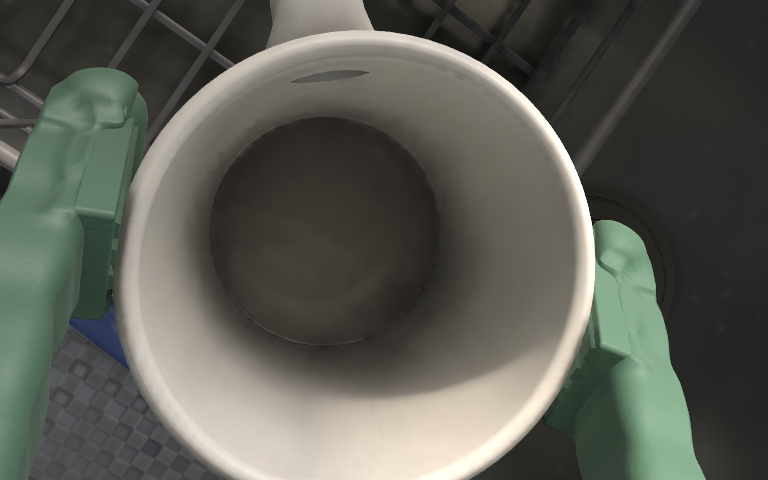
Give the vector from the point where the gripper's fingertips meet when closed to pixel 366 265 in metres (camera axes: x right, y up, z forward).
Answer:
(-0.001, -0.014, 0.060)

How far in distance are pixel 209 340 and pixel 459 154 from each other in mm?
70

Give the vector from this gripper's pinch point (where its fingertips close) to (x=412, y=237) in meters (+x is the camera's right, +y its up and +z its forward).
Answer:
(0.013, -0.005, 0.062)

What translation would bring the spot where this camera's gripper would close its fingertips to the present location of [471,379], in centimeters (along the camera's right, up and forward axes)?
(2.3, -3.5, 0.0)

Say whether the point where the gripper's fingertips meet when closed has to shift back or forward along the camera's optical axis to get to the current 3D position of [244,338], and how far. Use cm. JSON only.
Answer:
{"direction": "forward", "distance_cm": 3.4}

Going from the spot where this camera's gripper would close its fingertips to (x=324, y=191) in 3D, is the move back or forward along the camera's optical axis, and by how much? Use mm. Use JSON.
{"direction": "forward", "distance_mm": 56}

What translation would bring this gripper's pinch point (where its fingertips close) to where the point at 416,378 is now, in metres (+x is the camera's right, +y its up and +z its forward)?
(0.012, -0.039, 0.018)

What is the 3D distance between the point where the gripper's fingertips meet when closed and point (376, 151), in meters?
0.061

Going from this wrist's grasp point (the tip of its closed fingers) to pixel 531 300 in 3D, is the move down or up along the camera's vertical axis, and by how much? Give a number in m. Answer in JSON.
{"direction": "down", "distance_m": 0.018}

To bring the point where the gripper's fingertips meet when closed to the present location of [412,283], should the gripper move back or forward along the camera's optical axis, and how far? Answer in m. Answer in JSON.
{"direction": "forward", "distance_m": 0.063}

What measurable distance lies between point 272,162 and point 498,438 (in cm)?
10.8

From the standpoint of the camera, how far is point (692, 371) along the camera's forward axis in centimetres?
38.2

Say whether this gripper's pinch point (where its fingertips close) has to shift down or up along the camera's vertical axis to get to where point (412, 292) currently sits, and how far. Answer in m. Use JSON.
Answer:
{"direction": "down", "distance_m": 0.022}

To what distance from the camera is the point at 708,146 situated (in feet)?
1.201

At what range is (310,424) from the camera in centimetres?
13.5

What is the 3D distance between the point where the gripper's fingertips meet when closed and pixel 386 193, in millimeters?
60

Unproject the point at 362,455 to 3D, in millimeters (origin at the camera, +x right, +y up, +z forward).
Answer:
(-4, -41, 123)

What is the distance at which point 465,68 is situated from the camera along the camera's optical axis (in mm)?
105

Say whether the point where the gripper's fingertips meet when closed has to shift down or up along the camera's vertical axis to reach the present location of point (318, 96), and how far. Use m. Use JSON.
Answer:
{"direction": "up", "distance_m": 0.026}

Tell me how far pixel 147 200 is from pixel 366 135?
0.101 metres
